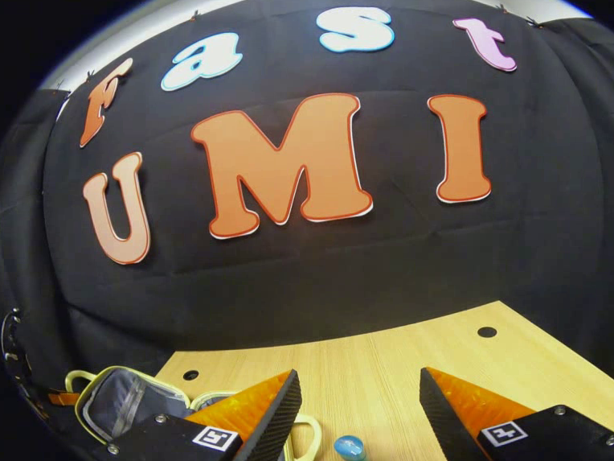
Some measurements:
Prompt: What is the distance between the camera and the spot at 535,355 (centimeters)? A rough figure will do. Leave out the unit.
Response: 34

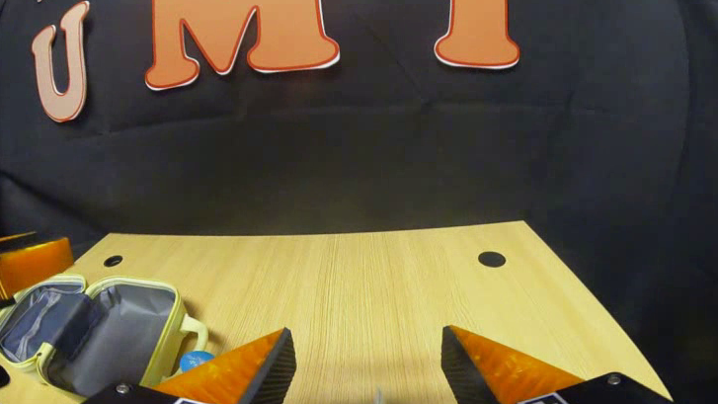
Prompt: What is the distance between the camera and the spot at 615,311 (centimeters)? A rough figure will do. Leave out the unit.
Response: 70

